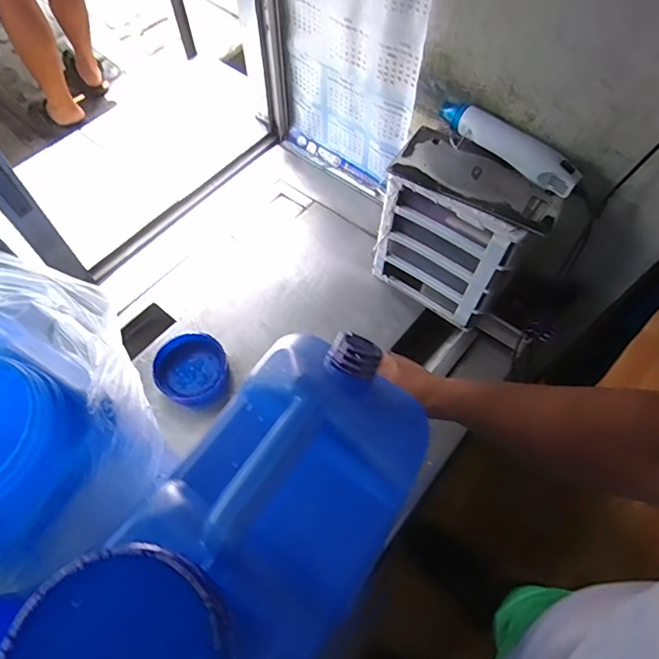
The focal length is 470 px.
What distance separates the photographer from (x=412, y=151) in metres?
0.69

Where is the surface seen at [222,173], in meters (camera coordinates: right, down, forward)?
(-0.232, -0.338, 1.016)

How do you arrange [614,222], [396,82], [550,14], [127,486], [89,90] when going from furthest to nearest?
[89,90] > [396,82] > [614,222] > [550,14] > [127,486]

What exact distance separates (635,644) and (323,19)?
88.4 centimetres

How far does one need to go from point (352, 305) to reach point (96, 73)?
137.2 cm

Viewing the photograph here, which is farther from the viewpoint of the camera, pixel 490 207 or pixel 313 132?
pixel 313 132

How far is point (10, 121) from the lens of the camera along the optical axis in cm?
155.8

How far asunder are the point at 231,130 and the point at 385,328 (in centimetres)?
61.8

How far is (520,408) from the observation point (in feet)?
1.49

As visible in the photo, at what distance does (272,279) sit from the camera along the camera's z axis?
2.927 feet

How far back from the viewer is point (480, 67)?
635 millimetres

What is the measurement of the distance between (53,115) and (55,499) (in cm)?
151.2

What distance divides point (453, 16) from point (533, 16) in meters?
0.11

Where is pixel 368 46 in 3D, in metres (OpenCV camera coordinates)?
(0.063, -0.458, 0.758)

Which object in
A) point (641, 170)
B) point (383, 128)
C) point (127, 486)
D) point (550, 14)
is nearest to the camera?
point (127, 486)

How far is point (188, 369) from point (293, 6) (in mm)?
646

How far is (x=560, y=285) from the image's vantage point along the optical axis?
79.5 cm

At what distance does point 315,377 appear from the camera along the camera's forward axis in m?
0.36

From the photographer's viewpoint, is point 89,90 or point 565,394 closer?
point 565,394

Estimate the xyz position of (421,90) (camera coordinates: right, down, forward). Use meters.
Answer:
(0.140, -0.364, 0.716)

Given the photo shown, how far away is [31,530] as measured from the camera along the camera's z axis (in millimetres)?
362

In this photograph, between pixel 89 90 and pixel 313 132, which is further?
pixel 89 90

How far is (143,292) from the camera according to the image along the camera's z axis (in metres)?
0.88
